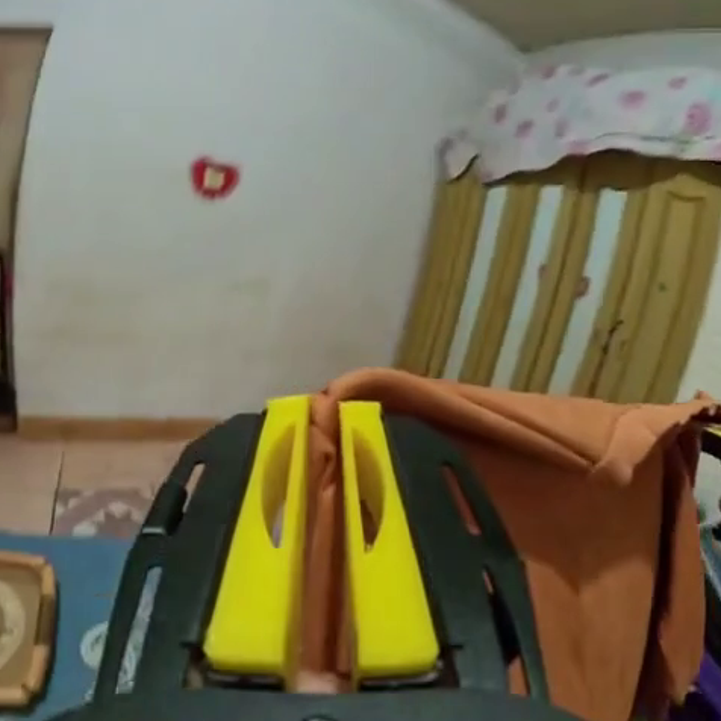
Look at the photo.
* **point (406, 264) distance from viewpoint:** 3.9 meters
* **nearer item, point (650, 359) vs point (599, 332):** point (650, 359)
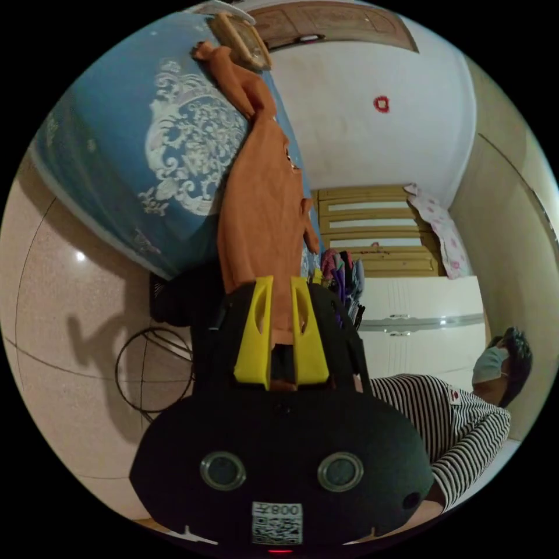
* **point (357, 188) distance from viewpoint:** 3.5 meters
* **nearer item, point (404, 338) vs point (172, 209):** point (172, 209)
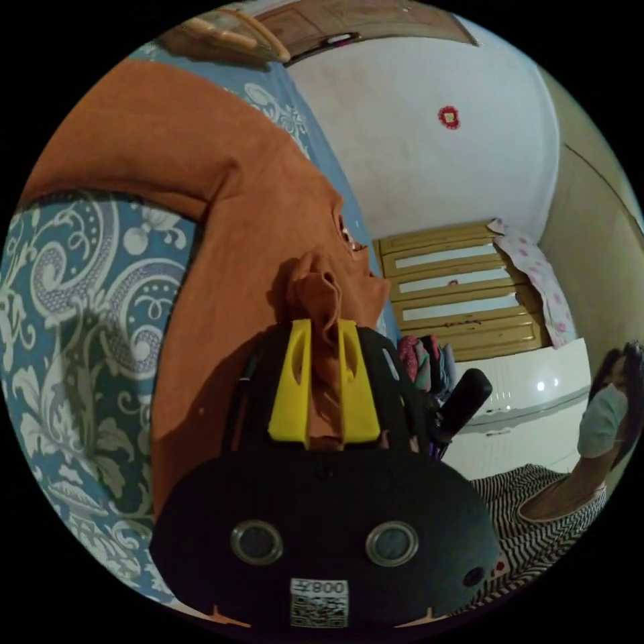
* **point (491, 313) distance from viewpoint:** 2.1 meters
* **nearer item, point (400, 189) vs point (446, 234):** point (400, 189)
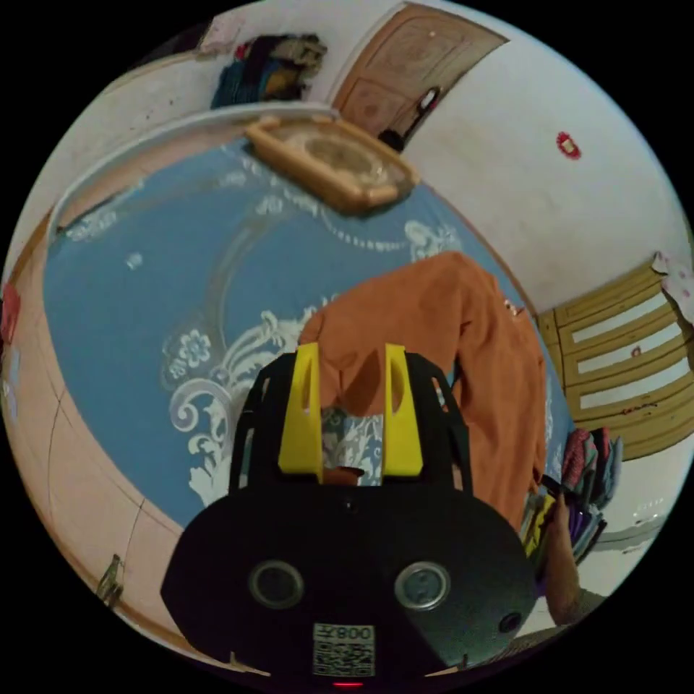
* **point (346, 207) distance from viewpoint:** 0.3 meters
